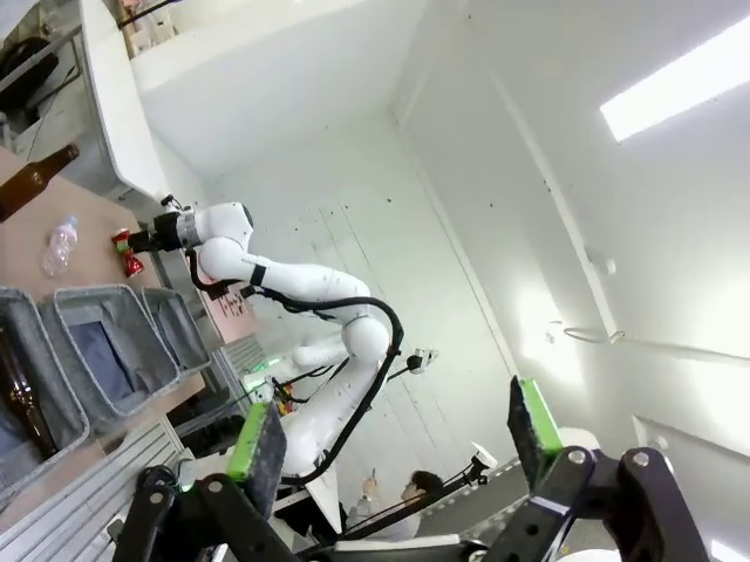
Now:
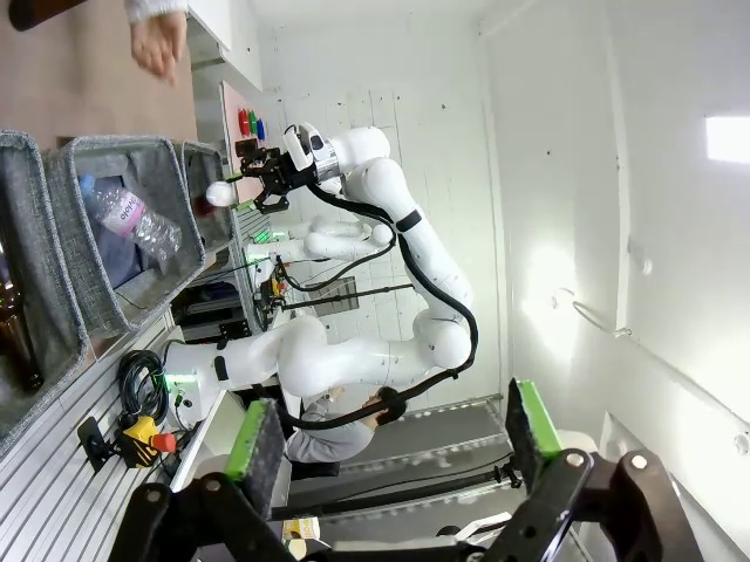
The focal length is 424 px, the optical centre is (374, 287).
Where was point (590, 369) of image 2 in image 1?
[603, 384]
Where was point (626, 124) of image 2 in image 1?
[541, 149]
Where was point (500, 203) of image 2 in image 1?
[471, 268]
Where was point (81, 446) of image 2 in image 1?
[112, 541]
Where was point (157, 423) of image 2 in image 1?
hidden
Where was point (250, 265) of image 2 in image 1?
[250, 393]
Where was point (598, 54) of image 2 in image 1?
[494, 97]
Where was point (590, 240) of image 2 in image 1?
[554, 267]
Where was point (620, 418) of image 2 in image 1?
[648, 416]
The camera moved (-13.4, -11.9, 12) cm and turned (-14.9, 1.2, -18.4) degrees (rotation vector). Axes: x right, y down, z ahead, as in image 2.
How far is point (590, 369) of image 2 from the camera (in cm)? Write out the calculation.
Same point in image 1: (603, 384)
Lens distortion: too large to triangulate
Estimated depth ~ 251.4 cm
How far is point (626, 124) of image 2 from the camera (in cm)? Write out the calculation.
Same point in image 1: (541, 149)
Lens distortion: too large to triangulate
Estimated depth ~ 173.6 cm
